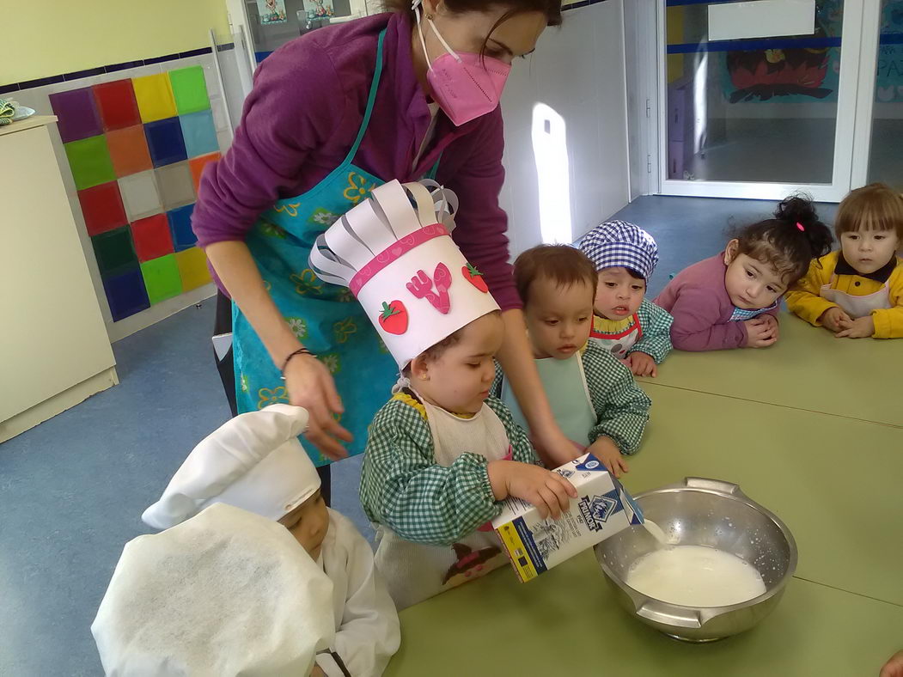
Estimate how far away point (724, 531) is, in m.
0.96
